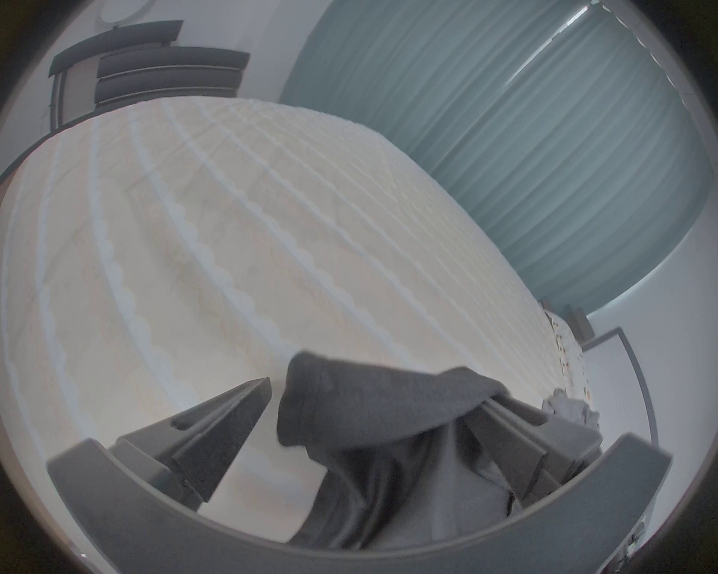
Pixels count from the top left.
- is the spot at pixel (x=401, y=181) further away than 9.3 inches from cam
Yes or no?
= yes
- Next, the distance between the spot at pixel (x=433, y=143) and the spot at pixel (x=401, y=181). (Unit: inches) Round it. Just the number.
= 36
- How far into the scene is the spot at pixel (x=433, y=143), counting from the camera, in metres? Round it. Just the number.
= 1.06
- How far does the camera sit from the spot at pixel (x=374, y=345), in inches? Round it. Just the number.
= 7
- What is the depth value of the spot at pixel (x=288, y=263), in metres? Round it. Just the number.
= 0.18
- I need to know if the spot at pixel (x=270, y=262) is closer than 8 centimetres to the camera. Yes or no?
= no
